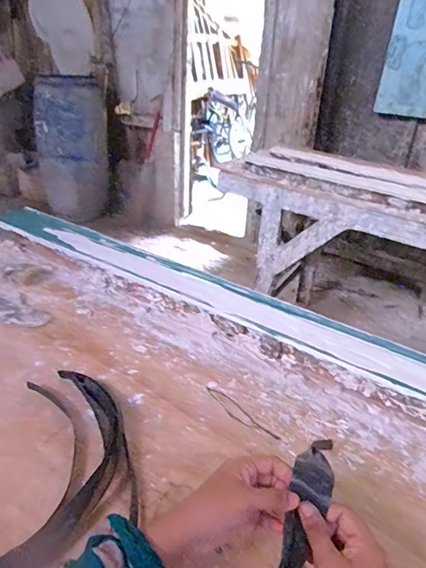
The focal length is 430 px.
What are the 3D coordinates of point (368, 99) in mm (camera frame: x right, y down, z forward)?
(843, -1000, 2438)

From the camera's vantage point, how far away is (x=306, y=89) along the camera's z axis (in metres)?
2.127

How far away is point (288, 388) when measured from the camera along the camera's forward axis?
64.0cm

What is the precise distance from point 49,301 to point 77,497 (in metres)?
0.446

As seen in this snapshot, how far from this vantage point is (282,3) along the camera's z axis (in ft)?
7.051

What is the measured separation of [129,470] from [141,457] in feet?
0.088

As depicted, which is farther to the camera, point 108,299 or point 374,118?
point 374,118

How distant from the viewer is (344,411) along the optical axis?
0.608m

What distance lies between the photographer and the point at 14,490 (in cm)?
47.7

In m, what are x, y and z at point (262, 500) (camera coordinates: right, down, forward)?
(0.046, 0.205, 0.399)

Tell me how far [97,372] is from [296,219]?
3.629 ft

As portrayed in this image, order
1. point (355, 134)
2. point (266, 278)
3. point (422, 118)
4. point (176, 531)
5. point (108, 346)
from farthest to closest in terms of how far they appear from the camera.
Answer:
point (355, 134)
point (422, 118)
point (266, 278)
point (108, 346)
point (176, 531)

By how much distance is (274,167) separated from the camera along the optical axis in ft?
5.208

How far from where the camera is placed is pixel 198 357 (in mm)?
699

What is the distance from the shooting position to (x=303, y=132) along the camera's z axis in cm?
222.6

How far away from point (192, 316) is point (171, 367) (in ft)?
0.441

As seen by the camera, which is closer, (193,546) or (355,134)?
(193,546)

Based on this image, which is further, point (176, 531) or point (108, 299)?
point (108, 299)

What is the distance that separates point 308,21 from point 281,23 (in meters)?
0.185

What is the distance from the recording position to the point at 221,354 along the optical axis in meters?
0.706

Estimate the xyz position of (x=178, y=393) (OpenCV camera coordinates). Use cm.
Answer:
(-5.1, 16.3, 62.6)

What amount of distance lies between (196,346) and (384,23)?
2.261 m

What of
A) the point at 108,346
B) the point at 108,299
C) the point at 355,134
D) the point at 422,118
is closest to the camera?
the point at 108,346
